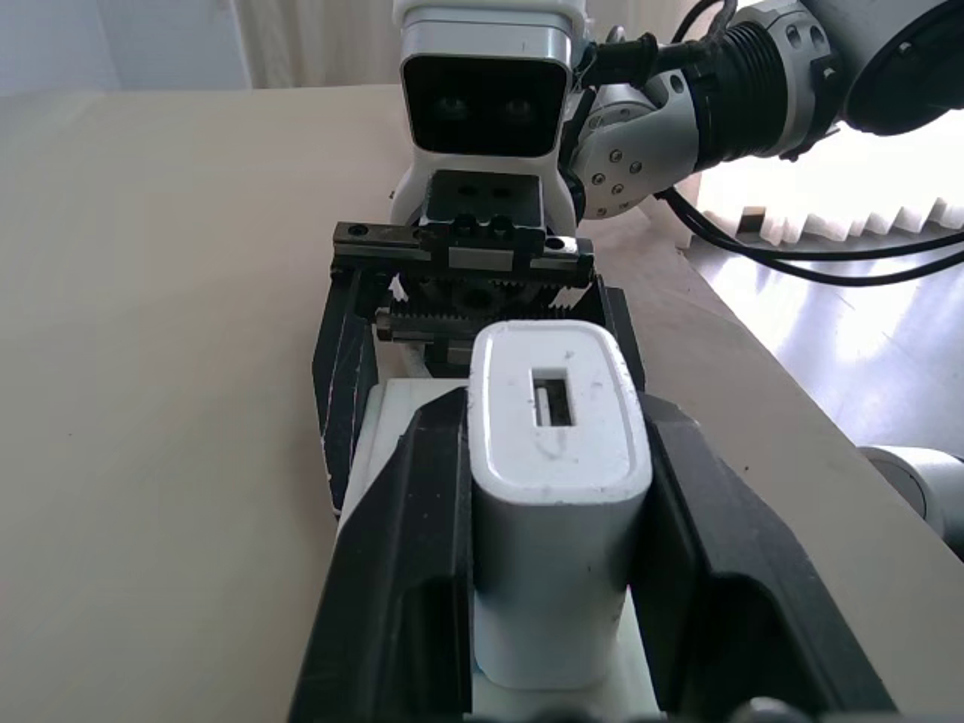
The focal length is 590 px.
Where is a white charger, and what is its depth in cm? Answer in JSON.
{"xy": [558, 430], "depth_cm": 7.7}
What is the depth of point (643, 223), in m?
0.332
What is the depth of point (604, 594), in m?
0.077
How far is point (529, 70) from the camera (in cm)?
14.3
